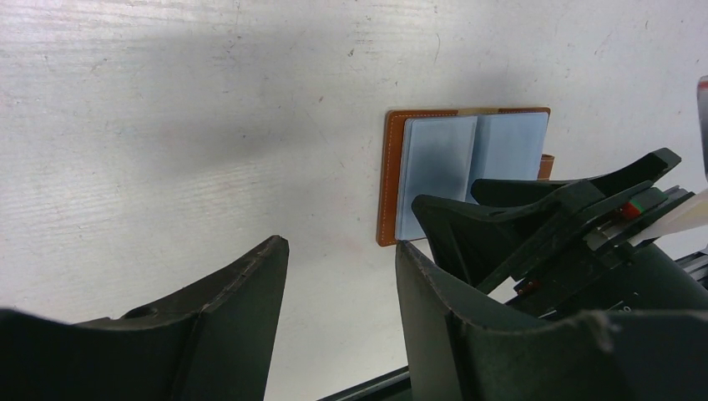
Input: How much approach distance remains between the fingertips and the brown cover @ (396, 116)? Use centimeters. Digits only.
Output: 12.4
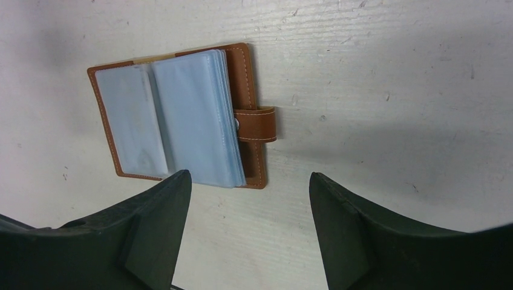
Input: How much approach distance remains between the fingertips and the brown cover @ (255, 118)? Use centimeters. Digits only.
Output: 3.9
